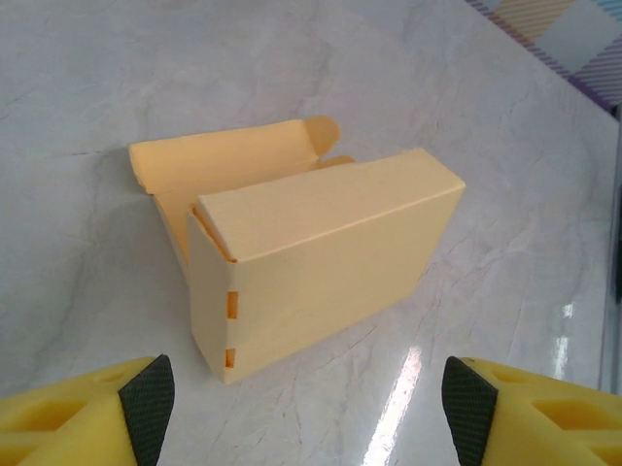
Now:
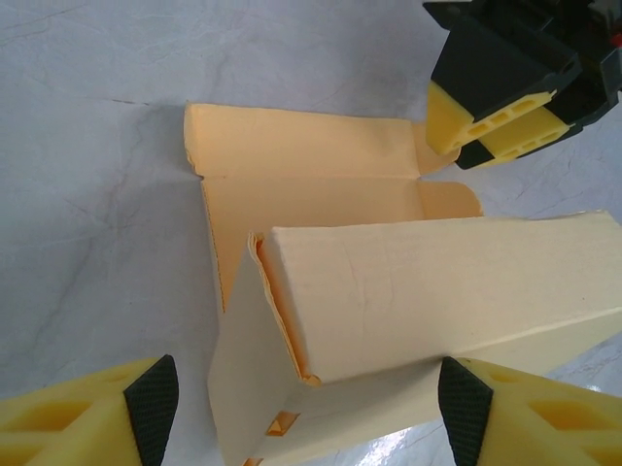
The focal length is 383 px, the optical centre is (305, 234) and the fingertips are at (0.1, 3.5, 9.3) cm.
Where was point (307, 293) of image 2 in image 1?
[223, 223]
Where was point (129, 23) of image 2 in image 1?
[69, 96]
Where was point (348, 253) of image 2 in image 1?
[245, 200]
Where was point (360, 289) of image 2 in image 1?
[254, 216]
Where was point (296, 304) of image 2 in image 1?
[218, 228]
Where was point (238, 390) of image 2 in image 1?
[209, 308]
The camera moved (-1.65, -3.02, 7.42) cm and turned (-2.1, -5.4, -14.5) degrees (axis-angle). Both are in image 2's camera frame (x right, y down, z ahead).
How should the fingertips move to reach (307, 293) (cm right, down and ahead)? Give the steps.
Match in image 1: (223, 223)
Lens distortion: small
With the camera's turn undone = (223, 223) rotated by (2.1, 5.4, 14.5) degrees = (267, 194)
Shift in y = 194 - 293 = -99 px
Pixels from centre = 194 - 234 = -40 px
Depth = (focal length × move down - pixels from centre × move ahead) / shift = (383 × (-3.02) - (-40) × 7.42) / (-99) = (-1156.66 - (-296.8)) / (-99) = -859.86 / (-99) = 8.7 cm
Right of the camera = (x - centre x) × depth / focal length = (307 - 305) × 8.7 / 383 = 0.0 cm
Down from the camera = (y - centre y) × depth / focal length = (293 - 234) × 8.7 / 383 = 1.3 cm
From the fingertips = (right, down, depth) - fingertips = (0.0, 1.3, 8.7) - (0.1, 3.5, 9.3) = (-0.1, -2.2, -0.6) cm
Would the fingertips close on that exact spot? no
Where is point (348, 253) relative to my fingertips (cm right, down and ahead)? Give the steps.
Match in image 1: (245, 200)
Lens distortion: small
With the camera's turn undone = (245, 200) rotated by (2.1, 5.4, 14.5) degrees = (293, 177)
Shift in y = 177 - 253 = -76 px
Pixels from centre = 177 - 234 = -57 px
Depth = (focal length × move down - pixels from centre × move ahead) / shift = (383 × (-3.02) - (-57) × 7.42) / (-76) = (-1156.66 - (-422.94)) / (-76) = -733.72 / (-76) = 9.7 cm
Right of the camera = (x - centre x) × depth / focal length = (348 - 305) × 9.7 / 383 = 1.1 cm
Down from the camera = (y - centre y) × depth / focal length = (253 - 234) × 9.7 / 383 = 0.5 cm
From the fingertips = (right, down, depth) - fingertips = (1.1, 0.5, 9.7) - (0.1, 3.5, 9.3) = (1.0, -3.0, 0.4) cm
Would the fingertips close on that exact spot? no
